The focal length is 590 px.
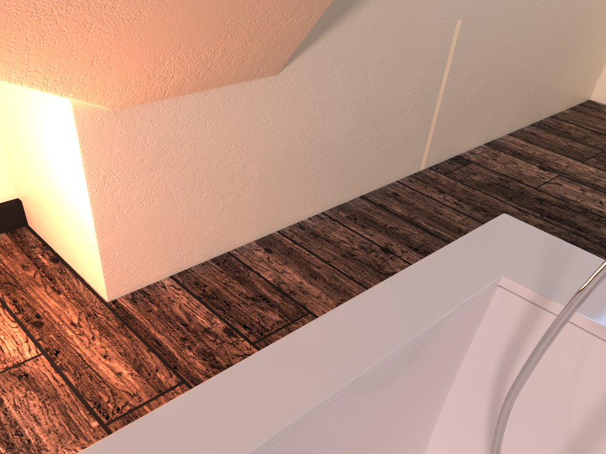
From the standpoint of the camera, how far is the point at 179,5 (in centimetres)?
111

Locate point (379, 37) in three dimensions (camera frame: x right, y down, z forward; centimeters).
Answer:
(24, -59, 187)

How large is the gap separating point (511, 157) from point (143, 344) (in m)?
1.88

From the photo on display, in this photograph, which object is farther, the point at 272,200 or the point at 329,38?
the point at 272,200

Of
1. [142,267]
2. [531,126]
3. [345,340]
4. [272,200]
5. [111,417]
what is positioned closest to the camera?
[345,340]

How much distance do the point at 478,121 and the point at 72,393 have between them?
2.00 meters

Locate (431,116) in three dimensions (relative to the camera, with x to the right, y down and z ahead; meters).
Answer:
(0.50, -0.43, 2.32)

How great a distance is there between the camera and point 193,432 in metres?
0.51

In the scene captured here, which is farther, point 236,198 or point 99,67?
point 236,198

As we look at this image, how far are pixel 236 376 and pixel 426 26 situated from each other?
1737 millimetres

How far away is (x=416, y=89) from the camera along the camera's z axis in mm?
2159

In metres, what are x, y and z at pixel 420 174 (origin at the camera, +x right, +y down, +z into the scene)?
(0.49, -0.22, 2.46)

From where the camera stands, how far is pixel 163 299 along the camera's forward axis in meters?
1.67

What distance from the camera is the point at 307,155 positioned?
1.92 meters

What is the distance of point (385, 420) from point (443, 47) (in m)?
1.73

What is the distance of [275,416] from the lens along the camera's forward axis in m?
0.53

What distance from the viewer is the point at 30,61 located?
1.03 m

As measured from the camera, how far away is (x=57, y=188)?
5.13 feet

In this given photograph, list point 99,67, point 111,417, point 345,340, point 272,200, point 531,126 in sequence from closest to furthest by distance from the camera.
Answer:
point 345,340 → point 99,67 → point 111,417 → point 272,200 → point 531,126

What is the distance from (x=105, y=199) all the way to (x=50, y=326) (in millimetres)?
388

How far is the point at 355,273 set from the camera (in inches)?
72.5

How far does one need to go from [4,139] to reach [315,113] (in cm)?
93
